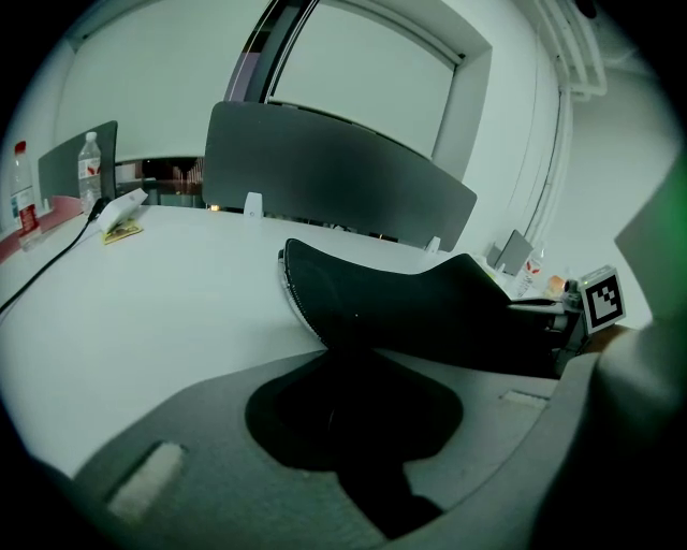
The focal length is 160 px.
Give a pixel on a grey screen, and its distance along the optical axis in millimetres.
(x=334, y=171), 328 mm

Which is further into the scene, the spot at pixel (x=214, y=269) or the spot at pixel (x=279, y=130)?
the spot at pixel (x=279, y=130)

I want to know how far the spot at pixel (x=382, y=190) is from the spot at pixel (x=438, y=199).
roughly 187 mm

